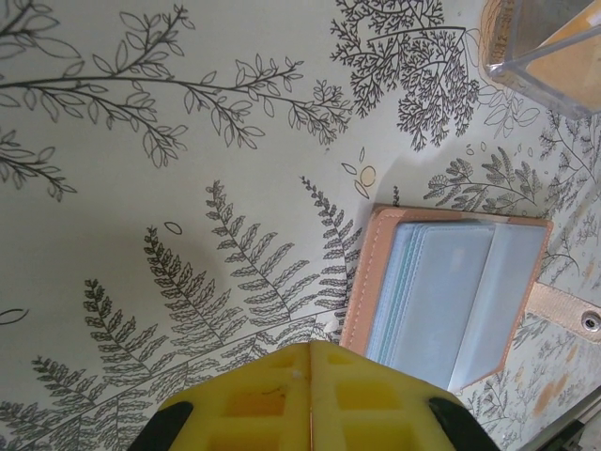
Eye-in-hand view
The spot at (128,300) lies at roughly 92 millimetres from the camera.
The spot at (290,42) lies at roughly 97 millimetres from the camera.
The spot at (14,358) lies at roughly 81 millimetres from the camera.
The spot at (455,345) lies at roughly 181 millimetres from the camera.
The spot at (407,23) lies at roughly 119 millimetres from the camera.
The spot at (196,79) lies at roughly 86 millimetres from the camera.
